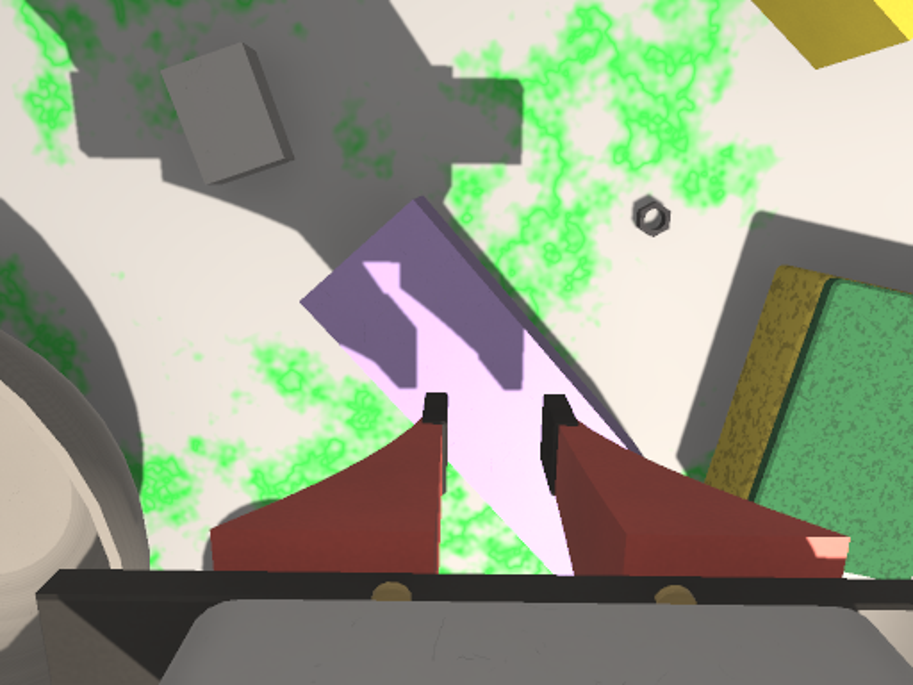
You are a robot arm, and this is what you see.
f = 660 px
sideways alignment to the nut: 6 cm to the right.
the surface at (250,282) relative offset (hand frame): 8 cm to the left, 2 cm up and 7 cm forward.
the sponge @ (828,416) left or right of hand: Right.
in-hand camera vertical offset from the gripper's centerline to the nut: 4 cm up.
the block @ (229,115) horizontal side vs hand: Left.
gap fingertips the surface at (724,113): 13 cm.
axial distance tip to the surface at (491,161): 8 cm.
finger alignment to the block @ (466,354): 1 cm to the left and 1 cm up.
